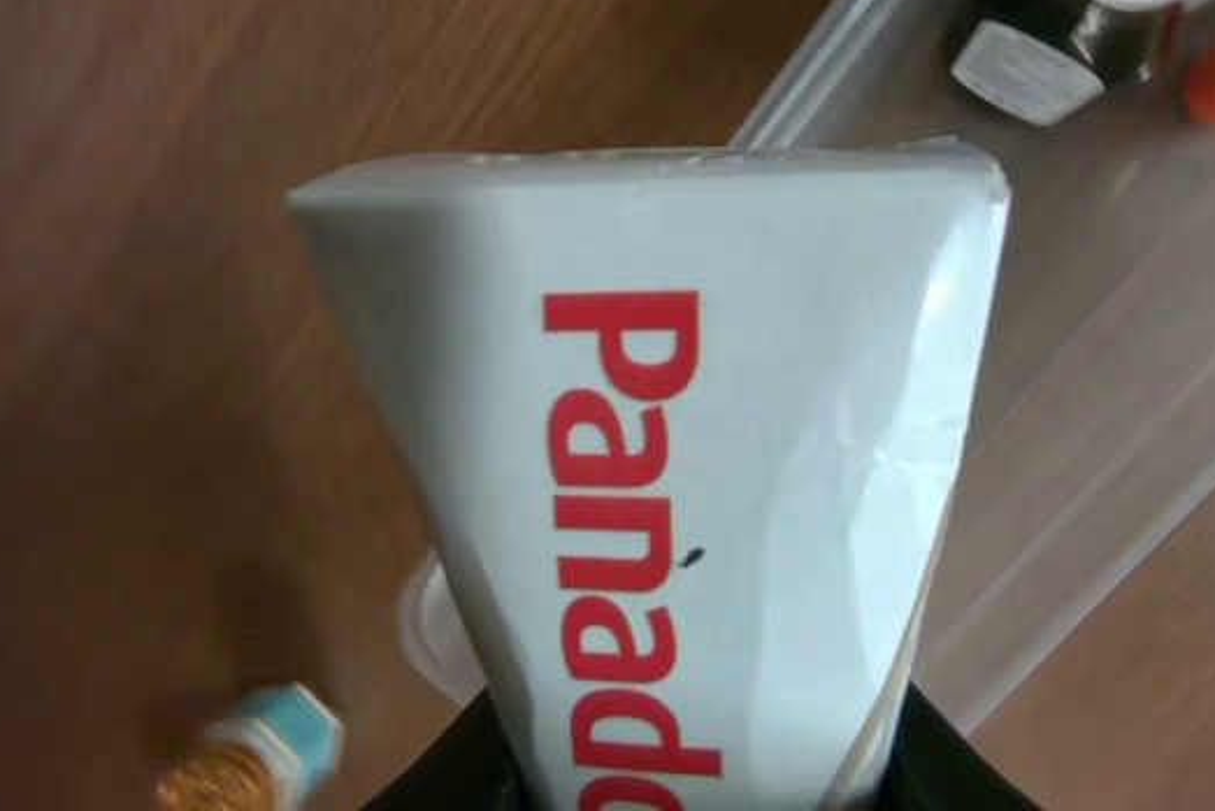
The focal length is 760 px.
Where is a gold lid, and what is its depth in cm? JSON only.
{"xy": [219, 779], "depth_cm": 28.0}
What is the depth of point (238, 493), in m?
0.318
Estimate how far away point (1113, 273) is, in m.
0.260
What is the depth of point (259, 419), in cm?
31.2
